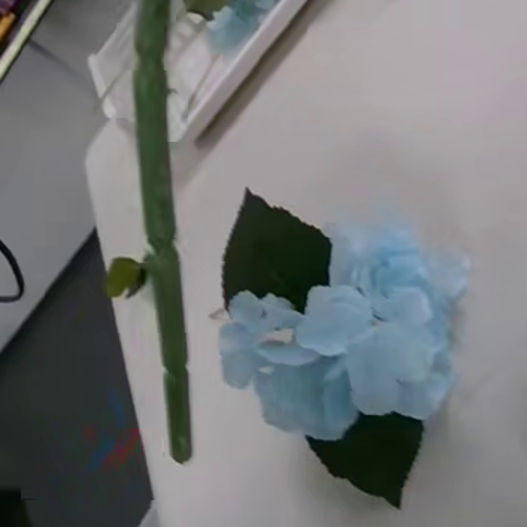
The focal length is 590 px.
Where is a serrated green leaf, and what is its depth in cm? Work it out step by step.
Location: (262, 248)
Edge pixels: (228, 248), (329, 258)
Size in the image = sqrt((329 - 228)^2 + (258 - 248)^2) = 101 px
Physical size ≈ 6.9 cm
Depth = focal length * physical size / size in the image = 590 * 6.9 / 101 = 40.3 cm
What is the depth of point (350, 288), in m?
0.349
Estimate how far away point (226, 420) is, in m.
0.506
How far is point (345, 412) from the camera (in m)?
0.357
